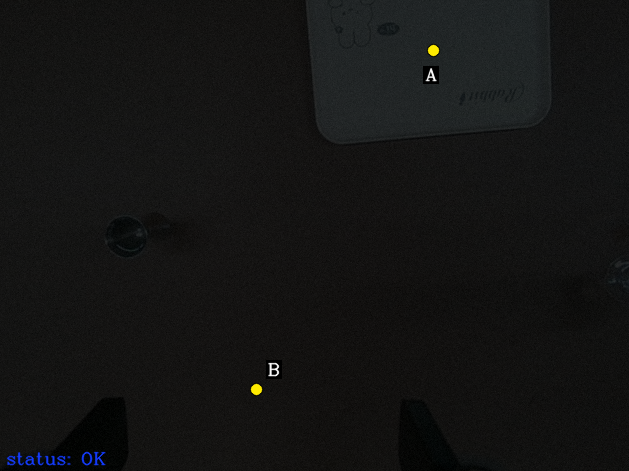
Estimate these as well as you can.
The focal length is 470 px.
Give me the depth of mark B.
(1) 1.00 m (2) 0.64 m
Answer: 2
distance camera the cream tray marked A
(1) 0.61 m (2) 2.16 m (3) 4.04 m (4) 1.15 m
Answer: 1
